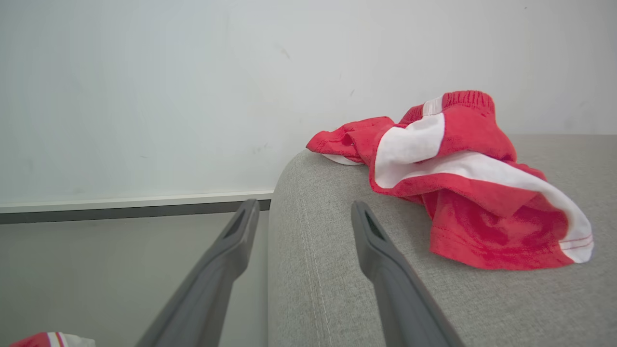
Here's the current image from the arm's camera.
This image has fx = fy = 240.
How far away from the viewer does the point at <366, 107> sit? 57.7cm
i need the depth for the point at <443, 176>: 14.6cm
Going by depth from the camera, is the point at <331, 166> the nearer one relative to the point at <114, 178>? Yep
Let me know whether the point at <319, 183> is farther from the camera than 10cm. Yep
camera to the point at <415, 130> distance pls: 15.9cm
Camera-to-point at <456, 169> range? 14.7cm
